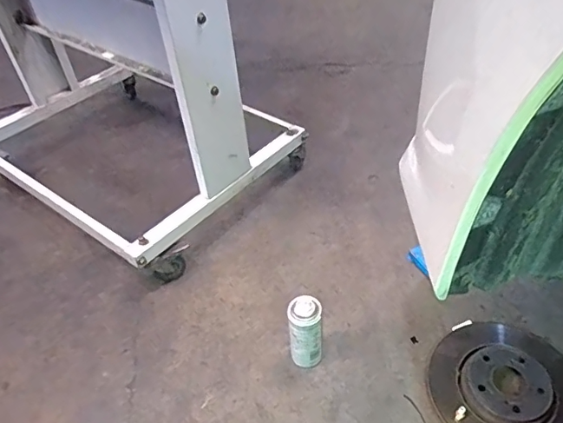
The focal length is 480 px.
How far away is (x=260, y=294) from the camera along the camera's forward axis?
3.673 feet

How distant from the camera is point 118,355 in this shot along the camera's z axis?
3.407 feet

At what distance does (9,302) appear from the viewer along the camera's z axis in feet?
3.829

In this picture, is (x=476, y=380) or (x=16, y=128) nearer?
(x=476, y=380)

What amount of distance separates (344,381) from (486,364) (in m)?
0.276

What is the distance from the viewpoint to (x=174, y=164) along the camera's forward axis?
1.469 m

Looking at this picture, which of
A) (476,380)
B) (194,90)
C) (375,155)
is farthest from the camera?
(375,155)

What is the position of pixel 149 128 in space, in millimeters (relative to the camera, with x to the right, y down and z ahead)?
(-427, -267, 1627)

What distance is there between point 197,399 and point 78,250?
0.540m

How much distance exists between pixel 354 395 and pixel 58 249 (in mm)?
826

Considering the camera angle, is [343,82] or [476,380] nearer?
[476,380]

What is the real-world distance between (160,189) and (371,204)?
60.0 centimetres

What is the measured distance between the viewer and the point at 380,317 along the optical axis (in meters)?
1.047

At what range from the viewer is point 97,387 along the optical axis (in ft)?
3.195

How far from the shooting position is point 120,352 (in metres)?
1.045

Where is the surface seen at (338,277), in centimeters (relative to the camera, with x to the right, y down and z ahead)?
(13.7, 15.8, 114.7)

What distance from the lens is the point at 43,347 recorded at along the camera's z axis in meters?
1.073

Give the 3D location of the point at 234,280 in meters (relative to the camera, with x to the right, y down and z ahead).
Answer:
(-0.112, 0.166, 1.171)

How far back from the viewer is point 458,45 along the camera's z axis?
0.615 meters

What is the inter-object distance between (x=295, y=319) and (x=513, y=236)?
0.474 meters

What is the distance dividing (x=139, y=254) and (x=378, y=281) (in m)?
0.547

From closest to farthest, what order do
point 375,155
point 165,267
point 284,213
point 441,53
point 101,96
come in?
point 441,53 → point 165,267 → point 284,213 → point 375,155 → point 101,96

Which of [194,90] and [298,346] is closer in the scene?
[298,346]
